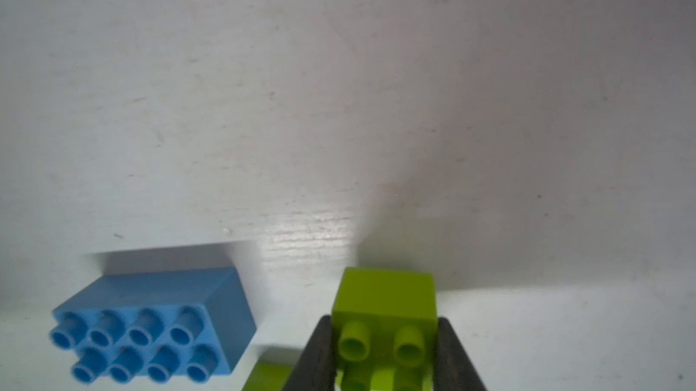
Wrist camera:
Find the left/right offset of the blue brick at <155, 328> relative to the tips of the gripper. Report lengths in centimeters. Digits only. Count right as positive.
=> -7.8
